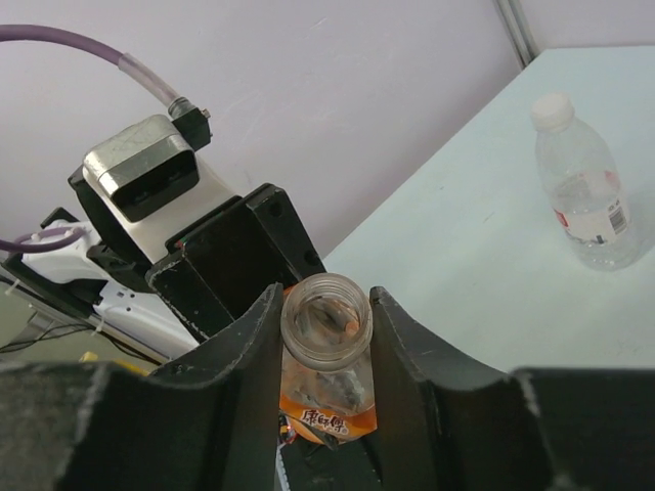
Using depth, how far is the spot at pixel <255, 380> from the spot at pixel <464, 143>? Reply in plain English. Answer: approx 80.1 cm
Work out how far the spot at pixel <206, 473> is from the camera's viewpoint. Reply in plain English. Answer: It's 6.3 cm away.
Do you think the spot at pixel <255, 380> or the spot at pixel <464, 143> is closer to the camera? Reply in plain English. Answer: The spot at pixel <255, 380>, by the look of it.
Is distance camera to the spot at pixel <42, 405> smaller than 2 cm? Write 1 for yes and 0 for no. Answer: 0
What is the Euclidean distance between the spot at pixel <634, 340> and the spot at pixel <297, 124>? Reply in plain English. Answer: approx 62.3 cm
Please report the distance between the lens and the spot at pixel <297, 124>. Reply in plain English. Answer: Its depth is about 77.3 cm.
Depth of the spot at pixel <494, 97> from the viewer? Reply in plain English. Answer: 90.1 cm.
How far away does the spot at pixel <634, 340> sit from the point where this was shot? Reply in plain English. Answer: 39.0 cm or so.
